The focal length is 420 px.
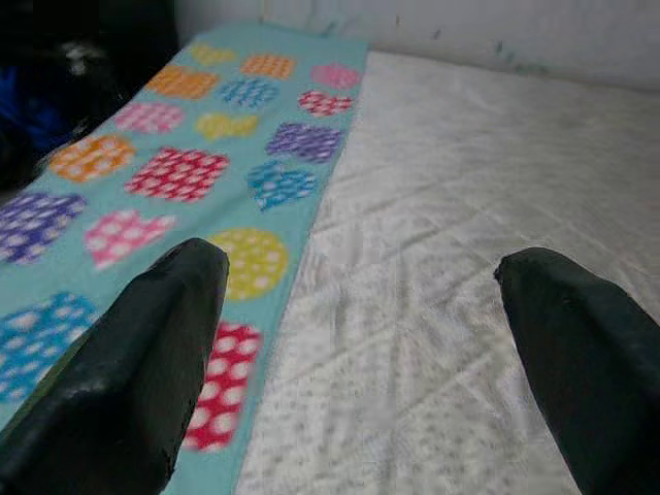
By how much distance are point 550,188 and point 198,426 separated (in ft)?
2.44

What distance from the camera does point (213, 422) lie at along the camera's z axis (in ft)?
1.43

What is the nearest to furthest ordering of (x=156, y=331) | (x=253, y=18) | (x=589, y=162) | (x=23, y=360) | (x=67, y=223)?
(x=156, y=331) < (x=23, y=360) < (x=67, y=223) < (x=589, y=162) < (x=253, y=18)

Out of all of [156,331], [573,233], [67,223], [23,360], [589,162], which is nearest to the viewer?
[156,331]

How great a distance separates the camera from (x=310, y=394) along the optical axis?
470mm

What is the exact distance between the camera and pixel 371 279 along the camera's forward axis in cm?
60.2

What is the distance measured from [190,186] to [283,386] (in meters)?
0.39

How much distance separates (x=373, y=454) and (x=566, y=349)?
406mm

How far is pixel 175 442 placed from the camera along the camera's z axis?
0.07 metres

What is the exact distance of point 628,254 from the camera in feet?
2.28

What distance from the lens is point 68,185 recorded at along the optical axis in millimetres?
676

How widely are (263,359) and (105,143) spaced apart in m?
0.54

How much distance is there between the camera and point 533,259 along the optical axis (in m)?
0.09

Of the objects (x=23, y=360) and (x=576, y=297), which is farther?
(x=23, y=360)

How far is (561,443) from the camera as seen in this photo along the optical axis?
78 mm

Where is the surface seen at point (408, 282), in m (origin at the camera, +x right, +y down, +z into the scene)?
(0.113, 0.053, 0.605)

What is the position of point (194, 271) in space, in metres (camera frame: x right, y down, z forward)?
(-0.026, 0.005, 0.082)

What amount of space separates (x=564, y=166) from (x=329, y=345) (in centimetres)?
68.0

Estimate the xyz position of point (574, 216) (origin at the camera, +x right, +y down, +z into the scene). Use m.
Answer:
(0.441, -0.052, 0.758)

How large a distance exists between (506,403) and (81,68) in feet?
4.03

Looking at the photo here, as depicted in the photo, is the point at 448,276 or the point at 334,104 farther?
the point at 334,104

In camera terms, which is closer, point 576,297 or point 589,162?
point 576,297

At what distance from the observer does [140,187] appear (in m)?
0.69
